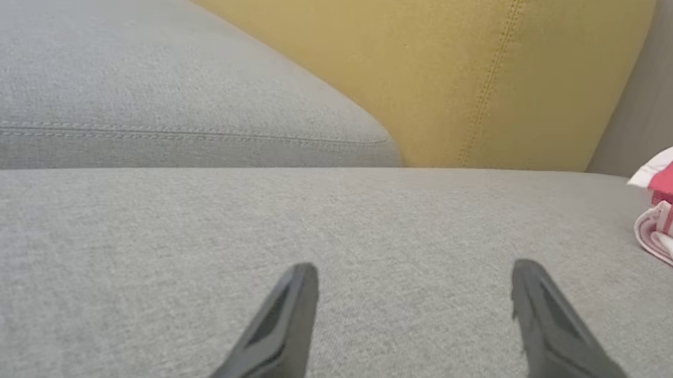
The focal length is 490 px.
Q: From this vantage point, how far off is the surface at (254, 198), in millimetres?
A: 247 millimeters
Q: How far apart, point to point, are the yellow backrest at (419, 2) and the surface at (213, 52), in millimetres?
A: 257 millimeters
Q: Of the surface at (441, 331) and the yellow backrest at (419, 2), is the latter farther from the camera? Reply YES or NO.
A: YES
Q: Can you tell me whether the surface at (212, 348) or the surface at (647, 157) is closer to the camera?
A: The surface at (212, 348)
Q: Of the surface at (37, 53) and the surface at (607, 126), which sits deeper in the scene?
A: The surface at (607, 126)
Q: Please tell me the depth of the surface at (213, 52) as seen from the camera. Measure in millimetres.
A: 599 millimeters
